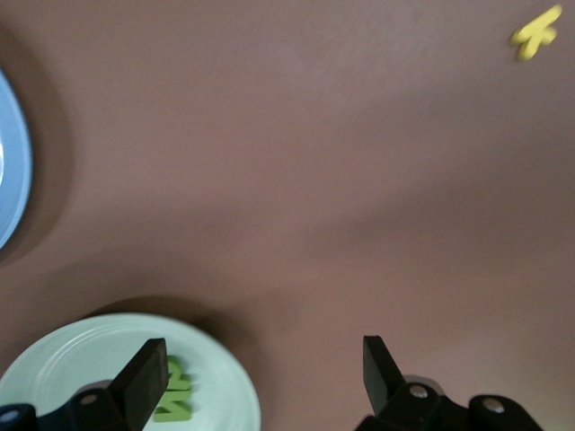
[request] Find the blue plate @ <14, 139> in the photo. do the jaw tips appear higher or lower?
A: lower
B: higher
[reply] A: lower
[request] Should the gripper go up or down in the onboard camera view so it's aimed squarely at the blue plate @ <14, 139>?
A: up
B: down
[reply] A: up
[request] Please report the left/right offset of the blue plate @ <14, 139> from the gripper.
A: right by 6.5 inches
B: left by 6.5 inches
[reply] B: left by 6.5 inches
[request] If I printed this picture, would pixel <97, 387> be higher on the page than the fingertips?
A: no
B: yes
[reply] A: no
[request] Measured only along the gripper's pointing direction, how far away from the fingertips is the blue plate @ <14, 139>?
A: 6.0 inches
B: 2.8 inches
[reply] B: 2.8 inches
